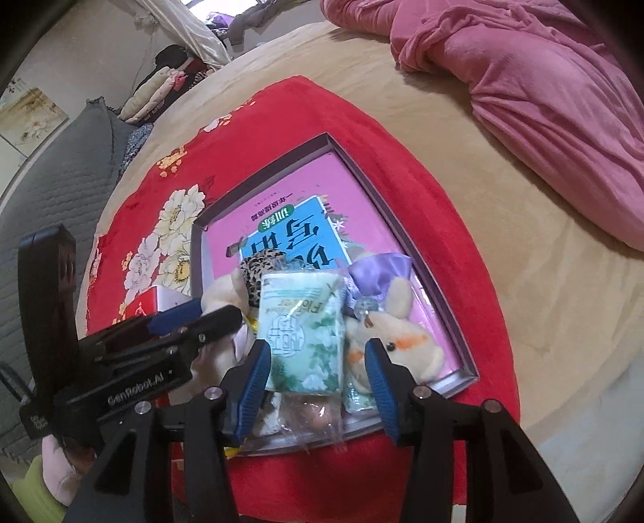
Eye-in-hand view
Taking point [507, 250] as the closer one, how much farther is point [147, 206]? Give it in mm. A rough figure will do.
Answer: Around 320 mm.
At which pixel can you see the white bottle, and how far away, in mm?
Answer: No white bottle in this image.
What is the depth value of the pale green tissue packet near [302, 334]? Give it in mm. A rough figure will do.
Answer: Around 139 mm.
